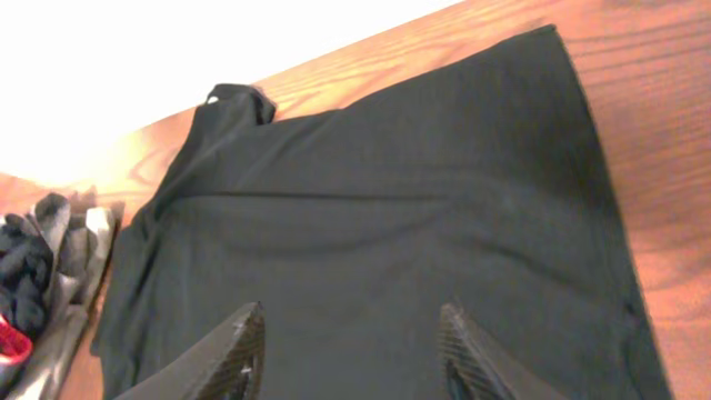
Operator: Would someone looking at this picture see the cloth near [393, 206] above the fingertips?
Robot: yes
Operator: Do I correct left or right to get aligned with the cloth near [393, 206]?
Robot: right
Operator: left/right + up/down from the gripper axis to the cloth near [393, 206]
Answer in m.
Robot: 0.039 to the right; 0.084 down
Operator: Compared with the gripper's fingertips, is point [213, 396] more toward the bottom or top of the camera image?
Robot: bottom
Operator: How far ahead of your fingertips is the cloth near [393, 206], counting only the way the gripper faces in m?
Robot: 0.249
